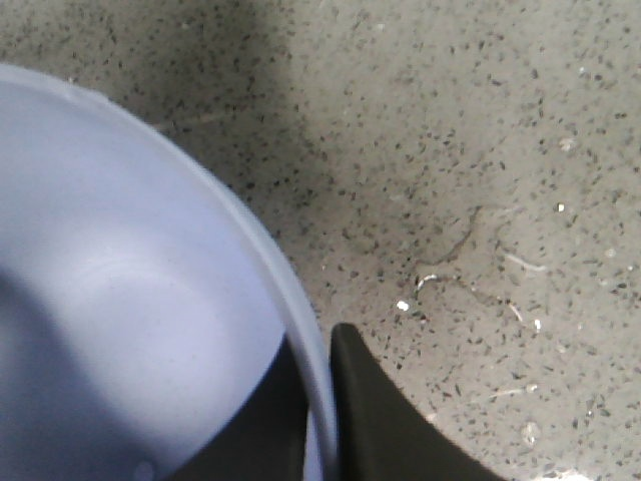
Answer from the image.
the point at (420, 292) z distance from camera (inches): 6.7
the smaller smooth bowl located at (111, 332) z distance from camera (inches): 6.8
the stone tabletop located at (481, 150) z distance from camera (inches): 6.8
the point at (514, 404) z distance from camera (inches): 6.5
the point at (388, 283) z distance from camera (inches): 6.8
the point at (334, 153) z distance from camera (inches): 7.0
